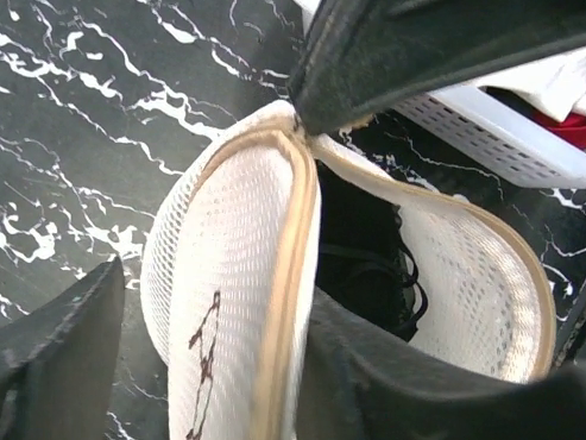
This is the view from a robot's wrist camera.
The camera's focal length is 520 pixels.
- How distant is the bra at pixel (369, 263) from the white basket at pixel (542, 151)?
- 115mm
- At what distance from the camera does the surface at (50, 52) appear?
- 344mm
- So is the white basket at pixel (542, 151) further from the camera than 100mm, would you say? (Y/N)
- Y
